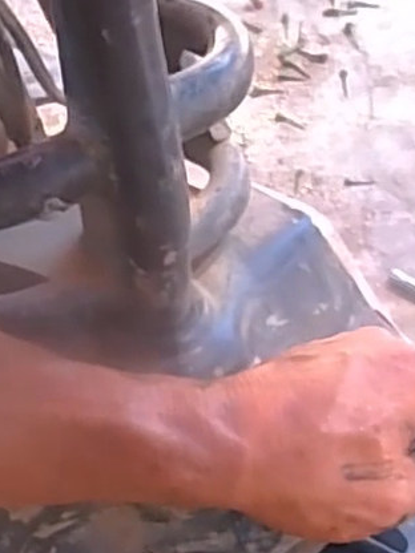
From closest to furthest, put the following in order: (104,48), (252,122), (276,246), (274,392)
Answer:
(104,48) < (274,392) < (276,246) < (252,122)

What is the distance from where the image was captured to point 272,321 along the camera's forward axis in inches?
14.48

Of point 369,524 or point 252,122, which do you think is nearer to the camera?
point 369,524

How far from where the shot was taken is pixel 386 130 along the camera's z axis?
2.507 feet

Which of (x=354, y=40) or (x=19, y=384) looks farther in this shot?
(x=354, y=40)

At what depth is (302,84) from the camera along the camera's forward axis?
805 mm

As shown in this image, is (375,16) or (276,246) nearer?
(276,246)

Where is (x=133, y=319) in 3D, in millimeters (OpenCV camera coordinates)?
(-31, 19, 330)

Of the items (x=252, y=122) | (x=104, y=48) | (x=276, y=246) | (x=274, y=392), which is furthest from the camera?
(x=252, y=122)

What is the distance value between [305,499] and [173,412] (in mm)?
55

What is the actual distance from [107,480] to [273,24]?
2.215 feet

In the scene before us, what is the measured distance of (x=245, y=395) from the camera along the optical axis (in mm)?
276

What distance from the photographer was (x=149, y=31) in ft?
0.82

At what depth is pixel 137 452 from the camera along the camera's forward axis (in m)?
0.26

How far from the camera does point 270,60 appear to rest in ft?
2.71

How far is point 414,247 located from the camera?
70.0cm

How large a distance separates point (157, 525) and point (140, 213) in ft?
0.47

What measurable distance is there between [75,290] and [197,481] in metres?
0.10

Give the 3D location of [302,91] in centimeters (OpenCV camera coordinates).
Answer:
(9.8, -18.5, 80.1)

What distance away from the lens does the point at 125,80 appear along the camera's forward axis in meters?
0.26

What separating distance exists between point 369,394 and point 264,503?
0.05 meters

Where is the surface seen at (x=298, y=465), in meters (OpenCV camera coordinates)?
(0.031, 0.065, 0.256)
